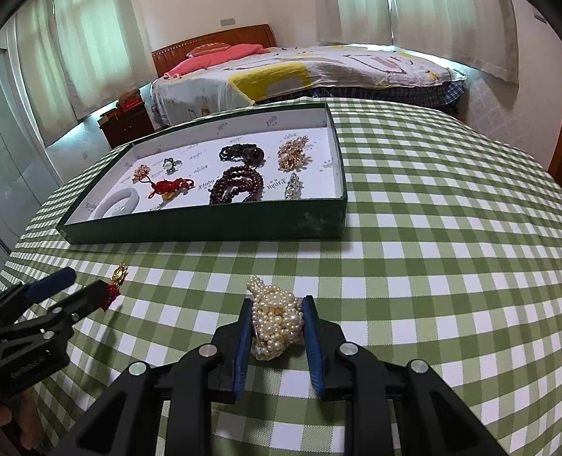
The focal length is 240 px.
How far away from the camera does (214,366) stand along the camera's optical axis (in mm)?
66

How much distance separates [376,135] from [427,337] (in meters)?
0.25

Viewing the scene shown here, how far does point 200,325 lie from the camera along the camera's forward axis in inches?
5.00

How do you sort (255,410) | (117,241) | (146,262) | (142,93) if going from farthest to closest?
(142,93)
(117,241)
(146,262)
(255,410)

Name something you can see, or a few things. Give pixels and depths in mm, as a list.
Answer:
- green checked cloth (457, 253): 133 mm

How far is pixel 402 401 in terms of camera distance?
53mm

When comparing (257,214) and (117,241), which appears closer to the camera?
(257,214)

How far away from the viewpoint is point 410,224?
0.521 feet

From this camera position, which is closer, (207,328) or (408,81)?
(207,328)

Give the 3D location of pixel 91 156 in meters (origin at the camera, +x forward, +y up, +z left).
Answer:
(1.795, 0.818, 1.984)

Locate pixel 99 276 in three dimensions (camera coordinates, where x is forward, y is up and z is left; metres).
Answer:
(0.170, -0.041, 0.172)

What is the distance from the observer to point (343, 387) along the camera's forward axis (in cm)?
5.7

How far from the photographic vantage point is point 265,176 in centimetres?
22.6

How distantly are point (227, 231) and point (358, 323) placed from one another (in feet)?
0.35

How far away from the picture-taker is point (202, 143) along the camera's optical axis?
1.065 ft

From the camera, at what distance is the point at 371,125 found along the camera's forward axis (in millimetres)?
289

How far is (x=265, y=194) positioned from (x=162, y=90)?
1702 mm

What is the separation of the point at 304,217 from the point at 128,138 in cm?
225.6
